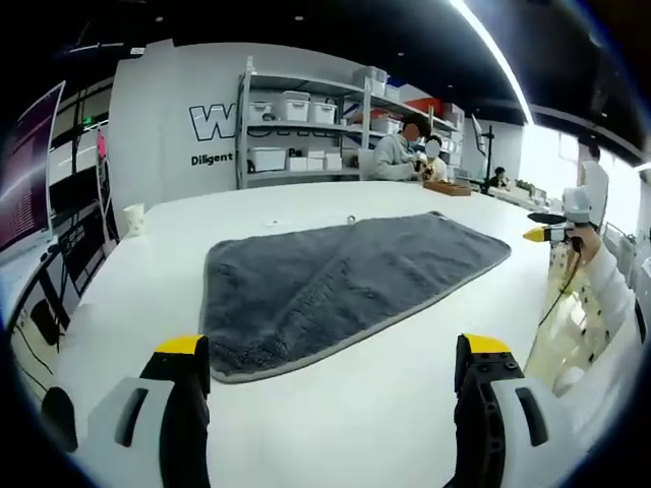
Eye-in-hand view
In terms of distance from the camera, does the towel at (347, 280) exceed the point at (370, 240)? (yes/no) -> no
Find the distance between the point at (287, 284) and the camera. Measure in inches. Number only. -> 11.6
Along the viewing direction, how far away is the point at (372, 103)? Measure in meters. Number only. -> 2.737
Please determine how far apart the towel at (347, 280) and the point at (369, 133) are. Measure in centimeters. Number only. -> 272.0
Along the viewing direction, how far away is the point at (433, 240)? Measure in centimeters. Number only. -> 47.1
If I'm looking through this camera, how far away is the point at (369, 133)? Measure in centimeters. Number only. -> 252.8
